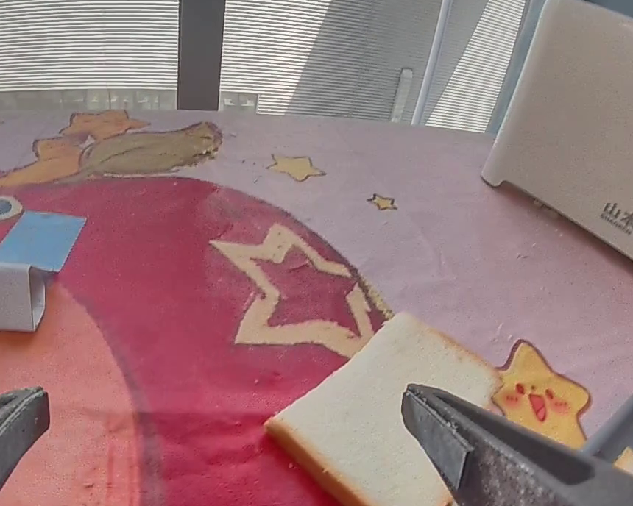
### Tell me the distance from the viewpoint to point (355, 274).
about 199 mm

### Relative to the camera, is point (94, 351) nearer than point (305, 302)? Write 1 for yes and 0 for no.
1

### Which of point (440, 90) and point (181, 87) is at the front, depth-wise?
point (181, 87)

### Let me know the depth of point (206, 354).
about 141 mm

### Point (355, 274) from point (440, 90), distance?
about 682 mm

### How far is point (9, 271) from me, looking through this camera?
about 109 mm

